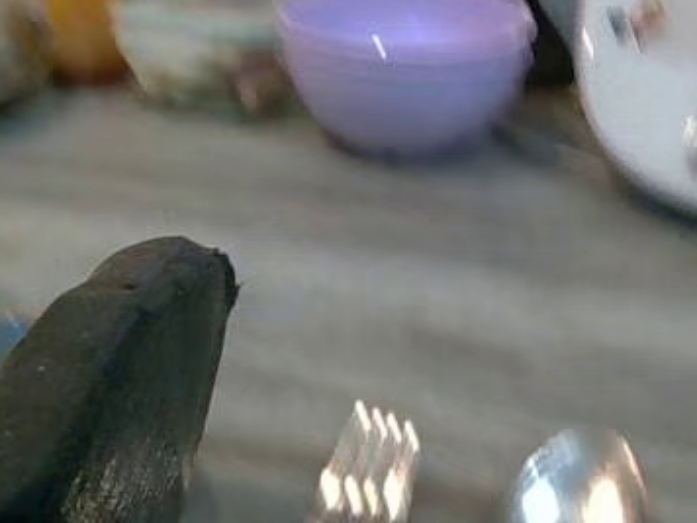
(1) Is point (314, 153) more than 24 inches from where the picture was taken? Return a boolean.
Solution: False
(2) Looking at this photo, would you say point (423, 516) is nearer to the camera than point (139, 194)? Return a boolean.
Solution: True
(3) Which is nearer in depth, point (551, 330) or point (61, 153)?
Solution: point (551, 330)
